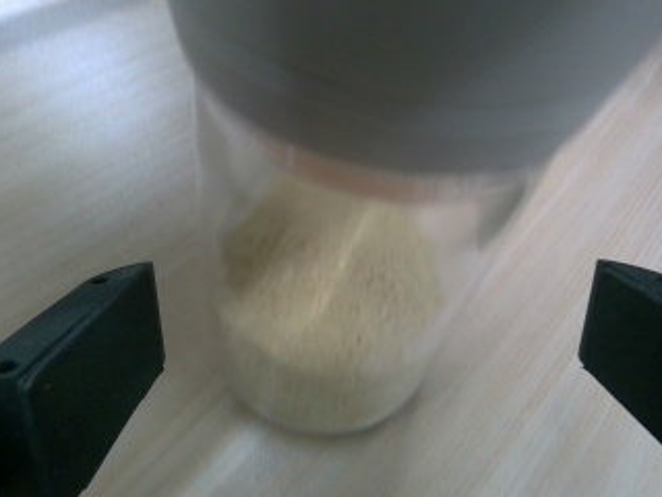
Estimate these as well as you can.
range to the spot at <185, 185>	0.159 meters
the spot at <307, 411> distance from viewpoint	0.119 meters
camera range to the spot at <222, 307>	0.134 meters
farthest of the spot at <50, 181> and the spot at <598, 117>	the spot at <598, 117>
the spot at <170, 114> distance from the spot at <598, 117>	0.197 meters
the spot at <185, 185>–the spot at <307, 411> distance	0.089 meters
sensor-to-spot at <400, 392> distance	0.126 meters
